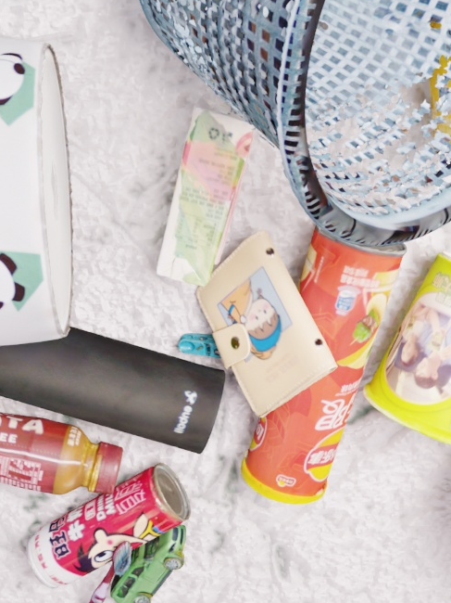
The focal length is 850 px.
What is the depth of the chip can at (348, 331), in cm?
65.0
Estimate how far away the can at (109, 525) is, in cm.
71.1
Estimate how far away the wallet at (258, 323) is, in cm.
62.3
